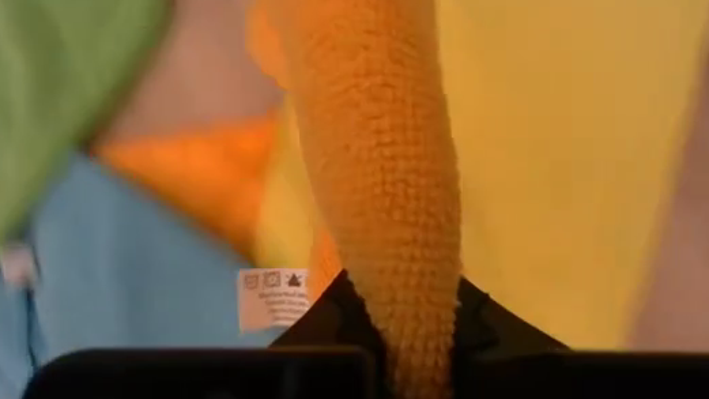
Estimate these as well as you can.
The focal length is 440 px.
Q1. Ignore everything else; how wide is the white tag near (274,289), in cm?
A1. 3.4 cm

Q2. Quick one: the white tag near (274,289) or the green towel near (44,10), which is farther out from the camera?
A2. the green towel

Q3. Depth reading at the blue towel near (134,290), in cm?
A3. 23.1 cm

